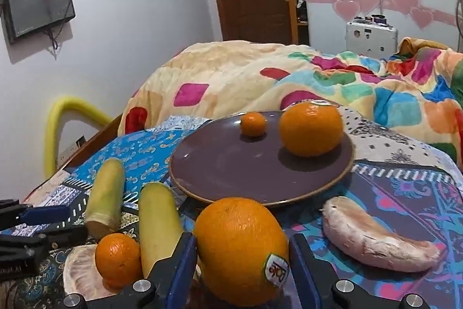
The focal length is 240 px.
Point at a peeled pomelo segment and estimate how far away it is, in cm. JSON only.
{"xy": [377, 245], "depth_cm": 13.1}
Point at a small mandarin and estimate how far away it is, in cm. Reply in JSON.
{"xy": [253, 124], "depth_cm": 28.5}
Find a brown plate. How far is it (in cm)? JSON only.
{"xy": [232, 168], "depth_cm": 25.2}
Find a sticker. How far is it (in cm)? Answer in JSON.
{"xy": [276, 270], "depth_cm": 10.6}
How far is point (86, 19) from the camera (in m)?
0.958
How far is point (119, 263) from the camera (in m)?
0.131
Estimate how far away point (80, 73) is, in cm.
104.5
